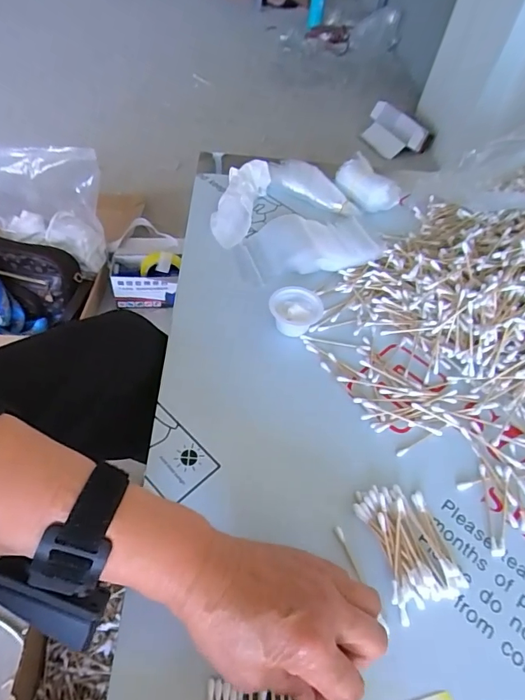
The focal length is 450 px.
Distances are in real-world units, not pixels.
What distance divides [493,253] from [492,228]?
9.0 cm

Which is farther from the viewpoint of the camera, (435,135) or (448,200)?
(435,135)

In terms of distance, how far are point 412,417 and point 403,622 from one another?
166 mm

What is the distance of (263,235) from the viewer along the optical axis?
54.2 cm

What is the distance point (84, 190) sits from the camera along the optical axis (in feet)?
2.953

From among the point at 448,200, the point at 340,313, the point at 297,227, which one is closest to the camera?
the point at 340,313

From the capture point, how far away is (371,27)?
201.9 centimetres

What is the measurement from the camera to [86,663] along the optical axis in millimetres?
570

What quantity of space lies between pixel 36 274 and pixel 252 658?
0.895 meters

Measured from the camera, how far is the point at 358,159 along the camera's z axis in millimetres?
598

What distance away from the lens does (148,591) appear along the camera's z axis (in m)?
0.248

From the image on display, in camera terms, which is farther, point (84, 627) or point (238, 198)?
point (238, 198)

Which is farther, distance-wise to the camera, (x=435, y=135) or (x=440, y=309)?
(x=435, y=135)

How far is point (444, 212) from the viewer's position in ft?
1.920

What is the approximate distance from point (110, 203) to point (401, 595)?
4.127 ft

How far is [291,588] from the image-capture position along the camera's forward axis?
0.254 meters

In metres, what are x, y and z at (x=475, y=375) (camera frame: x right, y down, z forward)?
(0.207, 0.024, 0.434)

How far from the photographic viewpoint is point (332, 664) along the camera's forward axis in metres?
0.236

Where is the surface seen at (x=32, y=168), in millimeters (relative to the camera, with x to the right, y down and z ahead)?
(-438, -346, 852)

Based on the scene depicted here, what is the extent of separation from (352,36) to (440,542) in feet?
8.062

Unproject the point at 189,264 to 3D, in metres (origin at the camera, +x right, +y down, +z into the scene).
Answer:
(-0.089, -0.104, 0.545)

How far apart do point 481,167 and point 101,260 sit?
813 mm

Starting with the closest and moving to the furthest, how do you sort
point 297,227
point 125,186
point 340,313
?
1. point 340,313
2. point 297,227
3. point 125,186
